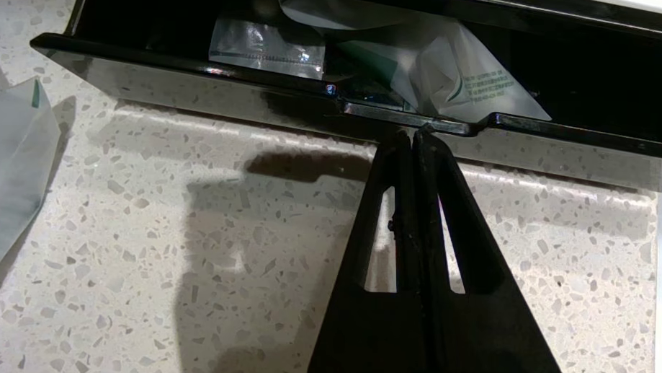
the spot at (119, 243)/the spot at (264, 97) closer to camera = spot at (264, 97)
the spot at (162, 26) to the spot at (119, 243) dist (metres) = 0.081
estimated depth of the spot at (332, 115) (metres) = 0.143
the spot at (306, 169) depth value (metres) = 0.182
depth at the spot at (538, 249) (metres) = 0.174
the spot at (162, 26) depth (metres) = 0.175
